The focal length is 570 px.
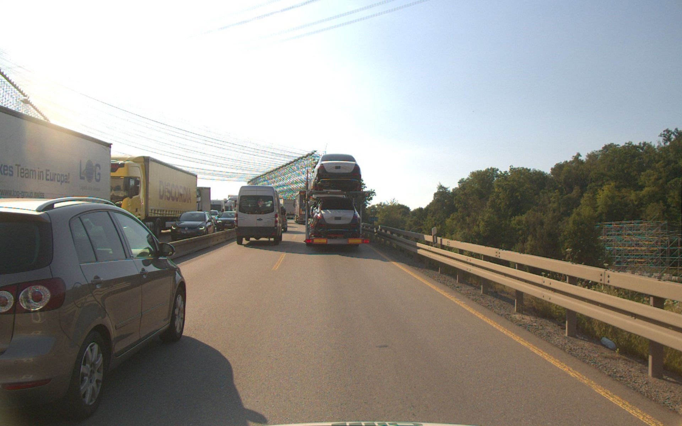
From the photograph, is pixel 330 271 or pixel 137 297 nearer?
pixel 137 297

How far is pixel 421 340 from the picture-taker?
700cm

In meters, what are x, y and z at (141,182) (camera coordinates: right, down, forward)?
(-9.90, -1.25, 27.65)

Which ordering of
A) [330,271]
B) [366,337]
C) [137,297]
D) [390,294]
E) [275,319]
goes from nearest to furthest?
[137,297], [366,337], [275,319], [390,294], [330,271]

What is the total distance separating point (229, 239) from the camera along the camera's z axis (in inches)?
1189

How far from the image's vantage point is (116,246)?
4.96m

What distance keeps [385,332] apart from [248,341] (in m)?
1.80

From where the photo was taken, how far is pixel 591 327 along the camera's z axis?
8.59 meters

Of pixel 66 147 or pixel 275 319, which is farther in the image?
pixel 66 147

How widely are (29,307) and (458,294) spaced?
28.5 ft

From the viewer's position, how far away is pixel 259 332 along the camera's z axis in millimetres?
7369

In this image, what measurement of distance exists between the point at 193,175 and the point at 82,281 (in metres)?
37.6

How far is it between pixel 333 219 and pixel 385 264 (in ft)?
15.4

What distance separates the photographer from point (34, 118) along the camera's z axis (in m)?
16.4

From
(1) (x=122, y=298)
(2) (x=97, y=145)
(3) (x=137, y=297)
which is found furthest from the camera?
(2) (x=97, y=145)

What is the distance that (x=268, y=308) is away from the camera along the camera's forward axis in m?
9.18

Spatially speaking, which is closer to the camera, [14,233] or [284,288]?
[14,233]

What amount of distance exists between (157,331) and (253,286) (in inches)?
238

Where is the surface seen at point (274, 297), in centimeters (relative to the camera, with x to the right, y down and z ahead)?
(-131, 152, 1040)

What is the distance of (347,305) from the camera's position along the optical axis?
31.8 ft

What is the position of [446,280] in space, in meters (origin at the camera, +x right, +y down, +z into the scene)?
(2.40, 1.64, 13.81)

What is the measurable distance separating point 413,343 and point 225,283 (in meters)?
6.25

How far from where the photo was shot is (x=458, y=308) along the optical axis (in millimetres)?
9536
